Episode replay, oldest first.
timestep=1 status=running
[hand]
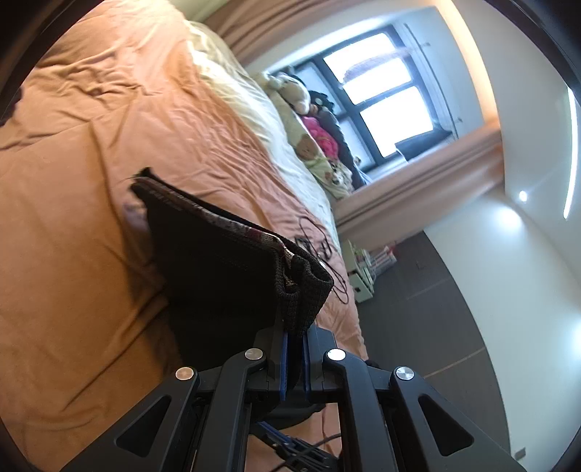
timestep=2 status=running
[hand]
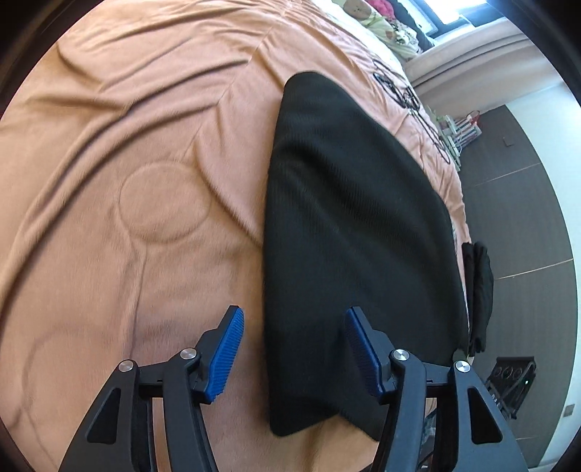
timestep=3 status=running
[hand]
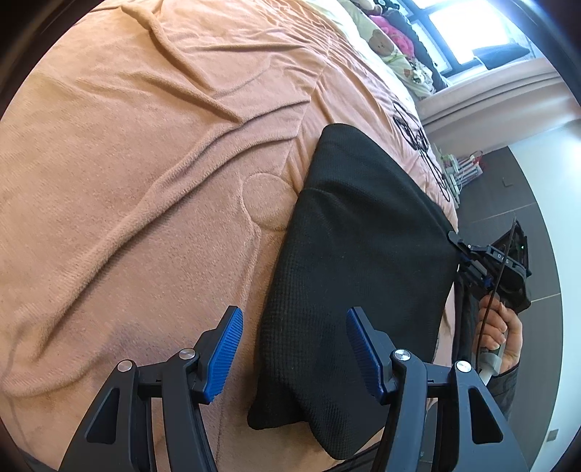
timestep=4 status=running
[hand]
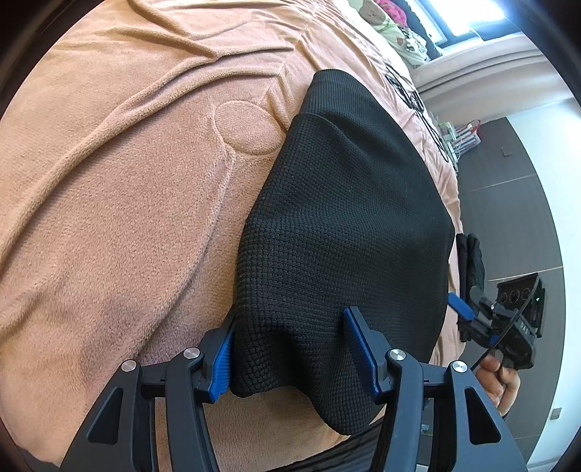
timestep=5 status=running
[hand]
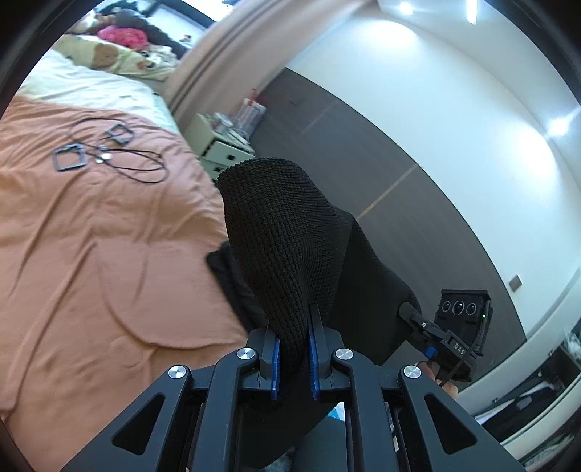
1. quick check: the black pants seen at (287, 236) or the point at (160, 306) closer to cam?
the black pants seen at (287, 236)
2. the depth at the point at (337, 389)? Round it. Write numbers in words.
seven centimetres
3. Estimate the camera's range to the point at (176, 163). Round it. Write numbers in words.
fifty-six centimetres
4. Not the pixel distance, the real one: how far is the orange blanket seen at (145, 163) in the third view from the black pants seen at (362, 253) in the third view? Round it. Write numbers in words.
nineteen centimetres
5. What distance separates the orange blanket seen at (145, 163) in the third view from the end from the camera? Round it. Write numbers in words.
eleven centimetres
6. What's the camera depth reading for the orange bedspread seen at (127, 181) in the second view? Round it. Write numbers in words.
ten centimetres
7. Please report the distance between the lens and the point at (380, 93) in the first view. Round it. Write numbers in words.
one hundred seventy-five centimetres
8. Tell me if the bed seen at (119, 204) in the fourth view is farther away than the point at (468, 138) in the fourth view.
no
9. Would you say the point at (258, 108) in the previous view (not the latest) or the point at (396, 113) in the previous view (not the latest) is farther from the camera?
the point at (396, 113) in the previous view (not the latest)
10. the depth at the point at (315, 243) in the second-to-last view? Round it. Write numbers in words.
eleven centimetres
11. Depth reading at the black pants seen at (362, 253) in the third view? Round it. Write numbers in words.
twenty-one centimetres
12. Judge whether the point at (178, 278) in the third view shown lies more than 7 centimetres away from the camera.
yes
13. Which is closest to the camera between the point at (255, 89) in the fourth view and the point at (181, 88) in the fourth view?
the point at (181, 88) in the fourth view
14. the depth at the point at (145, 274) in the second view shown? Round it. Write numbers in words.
nine centimetres
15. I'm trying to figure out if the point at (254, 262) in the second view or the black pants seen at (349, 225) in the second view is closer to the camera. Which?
the point at (254, 262) in the second view
